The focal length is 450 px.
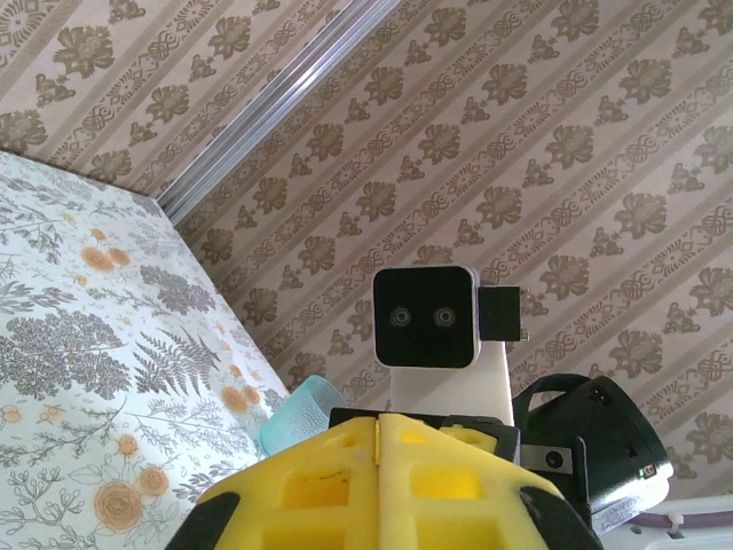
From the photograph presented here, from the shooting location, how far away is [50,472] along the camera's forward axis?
1.066ft

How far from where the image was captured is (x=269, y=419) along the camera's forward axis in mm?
547

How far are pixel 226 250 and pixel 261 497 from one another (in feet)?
2.577

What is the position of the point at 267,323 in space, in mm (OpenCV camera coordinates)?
(-178, 83, 771)

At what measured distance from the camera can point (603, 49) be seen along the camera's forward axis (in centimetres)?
66.5

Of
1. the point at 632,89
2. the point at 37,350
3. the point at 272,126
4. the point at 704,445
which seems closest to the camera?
the point at 37,350

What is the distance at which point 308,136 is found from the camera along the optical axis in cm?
77.7

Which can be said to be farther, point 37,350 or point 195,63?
point 195,63

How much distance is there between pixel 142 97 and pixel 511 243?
57.6 centimetres

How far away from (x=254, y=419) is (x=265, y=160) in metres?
0.452

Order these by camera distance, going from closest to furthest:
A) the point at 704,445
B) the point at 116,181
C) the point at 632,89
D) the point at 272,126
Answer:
the point at 704,445 < the point at 632,89 < the point at 116,181 < the point at 272,126

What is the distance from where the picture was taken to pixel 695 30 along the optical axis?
63.7cm

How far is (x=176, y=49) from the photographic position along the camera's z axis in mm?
603

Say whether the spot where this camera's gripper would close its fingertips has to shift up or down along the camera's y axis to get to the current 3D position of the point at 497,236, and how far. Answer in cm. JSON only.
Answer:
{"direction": "up", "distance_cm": 9.4}

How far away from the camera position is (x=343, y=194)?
29.61 inches

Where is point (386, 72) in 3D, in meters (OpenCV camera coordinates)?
(0.027, -0.341, 0.746)

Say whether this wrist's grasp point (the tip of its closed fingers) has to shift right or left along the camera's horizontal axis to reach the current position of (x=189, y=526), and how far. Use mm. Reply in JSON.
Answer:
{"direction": "left", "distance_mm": 25}

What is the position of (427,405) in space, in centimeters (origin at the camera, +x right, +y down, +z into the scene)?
(2.4, 5.4, 18.6)

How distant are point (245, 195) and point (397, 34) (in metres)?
0.380

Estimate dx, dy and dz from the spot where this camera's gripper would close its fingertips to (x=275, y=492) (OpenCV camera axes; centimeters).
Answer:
(-1.6, -0.2, -2.8)

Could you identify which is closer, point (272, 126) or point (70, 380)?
point (70, 380)

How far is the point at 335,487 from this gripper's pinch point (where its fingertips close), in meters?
0.023

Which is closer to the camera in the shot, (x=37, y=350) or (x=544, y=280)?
(x=37, y=350)

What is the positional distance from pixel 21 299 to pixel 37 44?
29.4cm

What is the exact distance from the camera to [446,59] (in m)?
0.723

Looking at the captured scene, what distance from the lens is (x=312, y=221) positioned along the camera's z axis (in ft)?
2.506

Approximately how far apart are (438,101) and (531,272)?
312 mm
